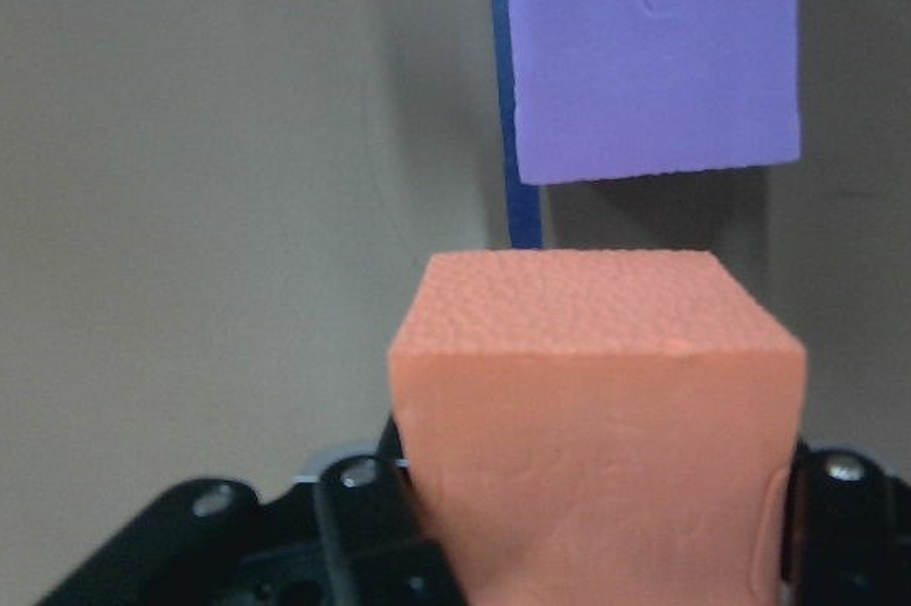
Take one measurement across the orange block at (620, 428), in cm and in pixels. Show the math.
True span ≈ 5.7 cm
Endpoints: (400, 428), (797, 428)
Span in pixels = 797 - 400 = 397 px
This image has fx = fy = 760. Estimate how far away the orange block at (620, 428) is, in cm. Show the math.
Depth = focal length · true span / span in pixels = 760 · 5.7 / 397 = 10.9 cm
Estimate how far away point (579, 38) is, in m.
0.155
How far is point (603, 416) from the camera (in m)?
0.108
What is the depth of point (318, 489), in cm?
10.5
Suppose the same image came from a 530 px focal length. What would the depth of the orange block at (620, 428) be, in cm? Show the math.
Depth = focal length · true span / span in pixels = 530 · 5.7 / 397 = 7.6 cm
